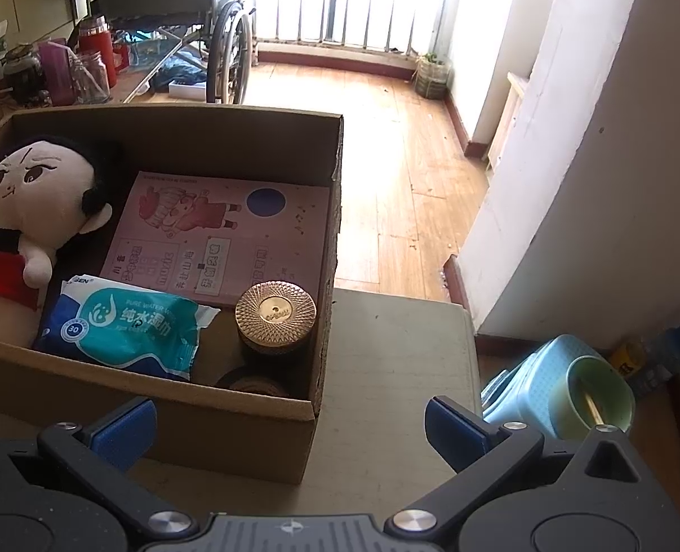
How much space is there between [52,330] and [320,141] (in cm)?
24.7

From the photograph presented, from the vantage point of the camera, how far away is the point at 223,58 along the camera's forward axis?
42.42 inches

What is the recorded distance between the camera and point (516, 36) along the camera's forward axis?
118.8 cm

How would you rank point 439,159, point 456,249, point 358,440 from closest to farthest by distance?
point 358,440 < point 456,249 < point 439,159

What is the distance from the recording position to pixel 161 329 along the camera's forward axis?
23.4cm

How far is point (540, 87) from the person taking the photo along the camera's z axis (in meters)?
0.651

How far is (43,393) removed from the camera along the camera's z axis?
0.580 feet

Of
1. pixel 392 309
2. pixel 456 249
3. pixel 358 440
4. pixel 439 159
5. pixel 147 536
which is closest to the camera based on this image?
pixel 147 536

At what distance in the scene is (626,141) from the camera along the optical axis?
50.4 cm

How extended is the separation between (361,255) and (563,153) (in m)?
0.653

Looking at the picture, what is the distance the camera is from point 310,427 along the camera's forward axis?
162 millimetres

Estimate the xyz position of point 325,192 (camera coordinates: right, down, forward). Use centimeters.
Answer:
(-1.2, -7.2, 35.6)

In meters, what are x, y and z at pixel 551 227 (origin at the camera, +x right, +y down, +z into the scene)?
(0.358, -0.085, 0.645)

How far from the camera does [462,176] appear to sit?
1.454 meters

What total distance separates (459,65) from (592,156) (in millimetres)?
1385

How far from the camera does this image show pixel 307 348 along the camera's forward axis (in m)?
0.255

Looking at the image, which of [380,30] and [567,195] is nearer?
[567,195]

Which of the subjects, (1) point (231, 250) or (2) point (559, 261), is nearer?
(1) point (231, 250)

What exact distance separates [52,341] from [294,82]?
5.979 feet

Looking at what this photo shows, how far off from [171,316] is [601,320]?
902 millimetres

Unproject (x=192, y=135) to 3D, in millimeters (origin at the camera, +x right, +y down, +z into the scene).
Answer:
(-124, -123, 333)

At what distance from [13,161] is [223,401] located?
294mm
